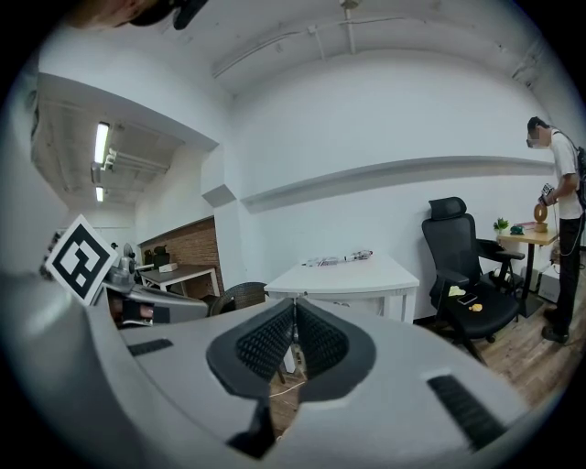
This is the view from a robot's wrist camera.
Figure out whether the spot at 237,119 or the spot at 177,303 is nearer the camera.
It's the spot at 177,303.
Find the distance between the spot at 239,295 and the camera.
The camera is 105.9 centimetres from the spot at 239,295.
the spot at 281,120 vs the spot at 404,208, which is further away
The spot at 281,120, by depth.
Depth to the spot at 400,221, please.
The spot at 400,221 sits about 99.0 centimetres away.
How far is the spot at 221,171 from me, looking through this camera?
Maybe 125.2 centimetres.
